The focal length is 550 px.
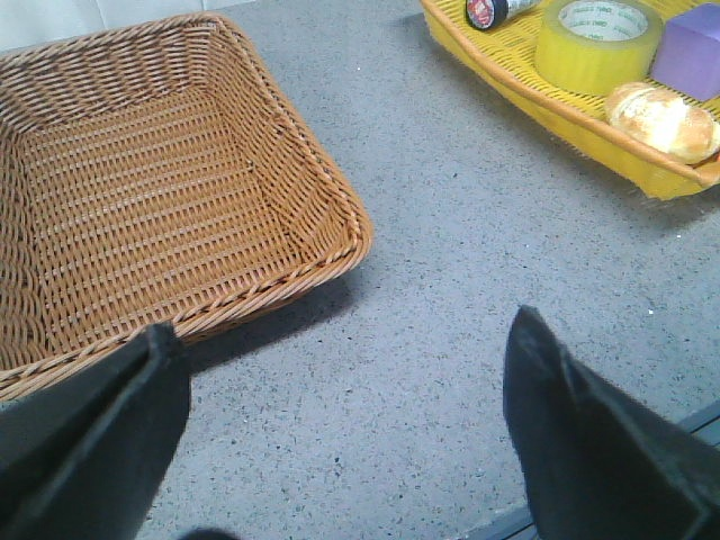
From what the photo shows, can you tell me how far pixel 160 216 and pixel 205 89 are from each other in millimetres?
171

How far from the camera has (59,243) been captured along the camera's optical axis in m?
0.402

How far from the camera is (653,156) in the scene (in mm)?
375

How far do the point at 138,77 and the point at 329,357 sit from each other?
1.084ft

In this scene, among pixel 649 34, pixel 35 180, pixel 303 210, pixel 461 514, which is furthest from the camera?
pixel 649 34

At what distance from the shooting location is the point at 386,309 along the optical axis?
0.378m

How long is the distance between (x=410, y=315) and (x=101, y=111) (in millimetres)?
345

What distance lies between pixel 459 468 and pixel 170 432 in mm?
244

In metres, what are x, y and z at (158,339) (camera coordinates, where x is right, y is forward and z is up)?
(-0.035, 0.095, -0.016)

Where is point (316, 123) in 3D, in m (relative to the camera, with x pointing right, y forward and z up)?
(-0.042, 0.518, 0.114)

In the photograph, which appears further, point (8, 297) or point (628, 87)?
point (628, 87)

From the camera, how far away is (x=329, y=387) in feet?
1.114

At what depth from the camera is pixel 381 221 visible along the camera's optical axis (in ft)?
1.419

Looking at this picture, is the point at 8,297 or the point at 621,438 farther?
the point at 8,297

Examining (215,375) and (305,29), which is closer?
(215,375)

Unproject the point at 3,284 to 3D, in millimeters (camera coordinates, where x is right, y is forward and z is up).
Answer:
(-223, 347, -24)

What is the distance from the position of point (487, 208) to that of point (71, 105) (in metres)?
0.376

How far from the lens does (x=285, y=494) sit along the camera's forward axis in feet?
0.978

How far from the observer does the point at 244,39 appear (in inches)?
18.92

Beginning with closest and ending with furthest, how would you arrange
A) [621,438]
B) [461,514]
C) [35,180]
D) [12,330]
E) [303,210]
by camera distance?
[621,438] → [461,514] → [12,330] → [303,210] → [35,180]

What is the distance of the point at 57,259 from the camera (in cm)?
39.1

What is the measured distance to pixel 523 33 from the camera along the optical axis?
23.98 inches

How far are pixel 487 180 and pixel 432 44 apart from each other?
0.225m
